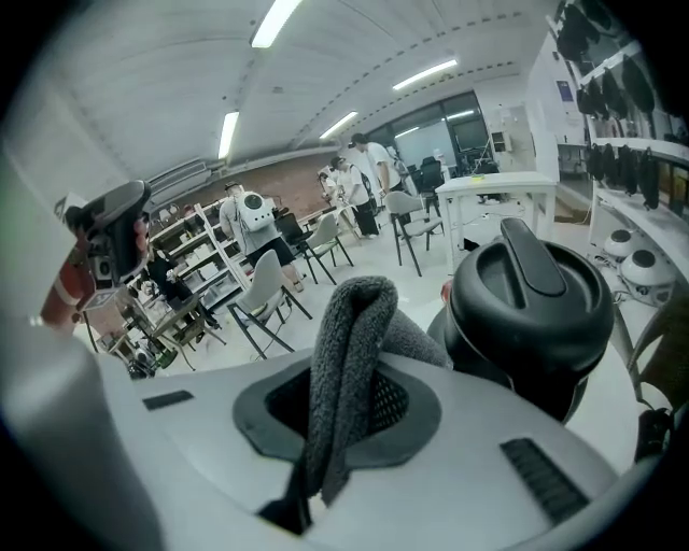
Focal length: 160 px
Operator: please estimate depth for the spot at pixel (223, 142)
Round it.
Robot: Roughly 180cm from the viewpoint.
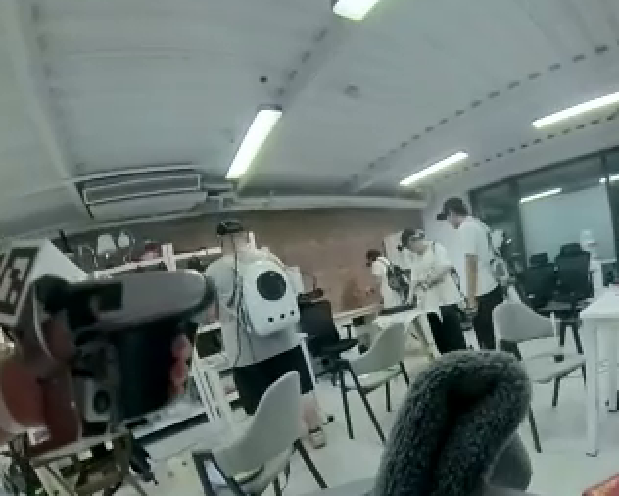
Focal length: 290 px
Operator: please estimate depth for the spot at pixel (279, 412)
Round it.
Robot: Roughly 101cm from the viewpoint.
